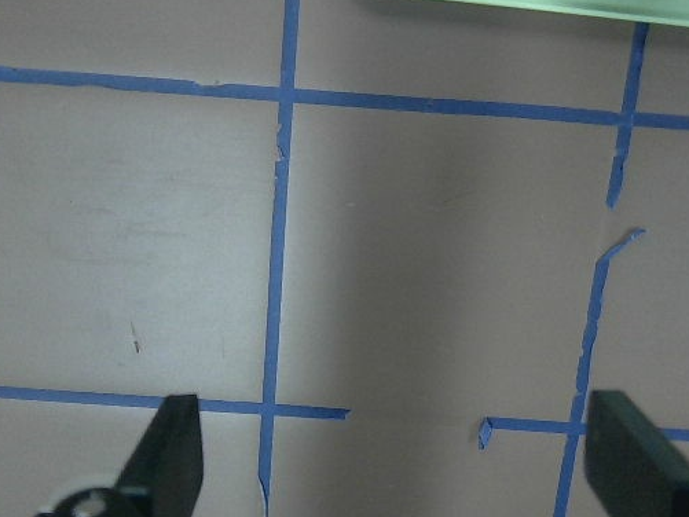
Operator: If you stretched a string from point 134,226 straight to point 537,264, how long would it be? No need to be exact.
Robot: Around 30cm.
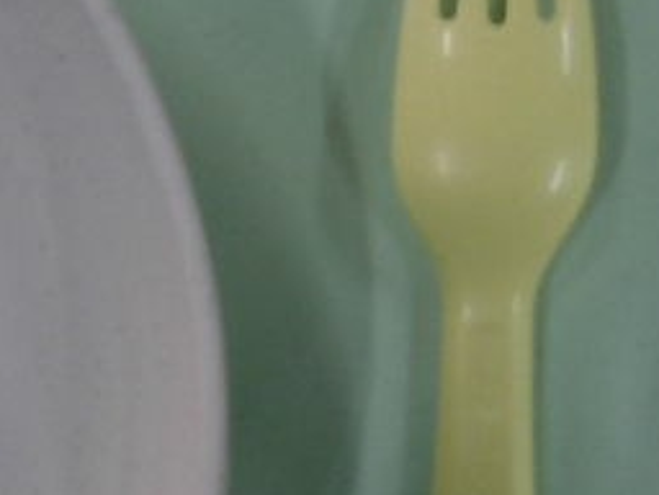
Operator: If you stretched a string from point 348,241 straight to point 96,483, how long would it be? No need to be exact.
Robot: Around 5cm.
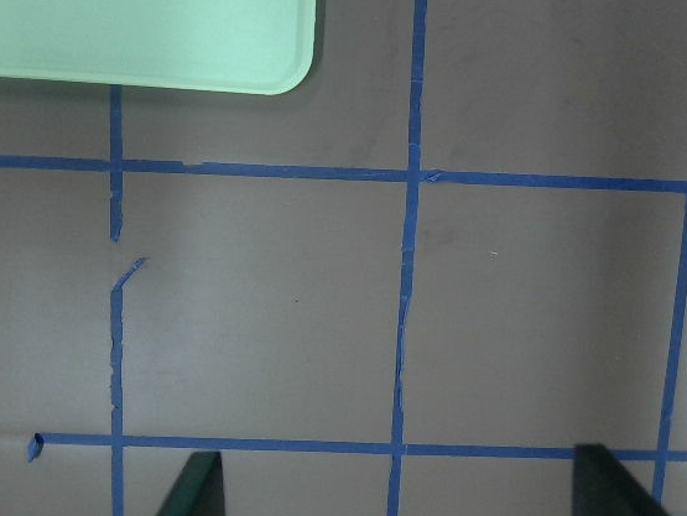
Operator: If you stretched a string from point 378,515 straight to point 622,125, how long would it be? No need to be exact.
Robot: Around 40cm.
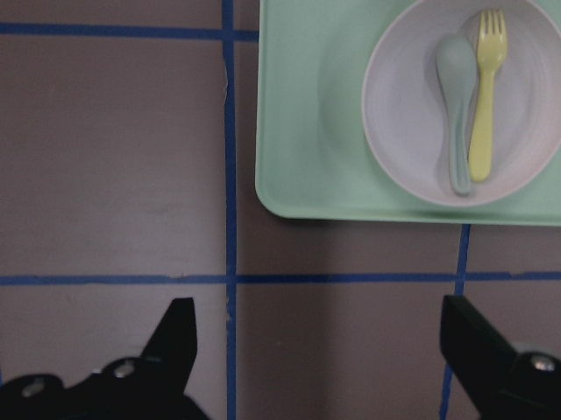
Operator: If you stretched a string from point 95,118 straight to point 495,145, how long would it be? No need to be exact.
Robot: Around 38cm.
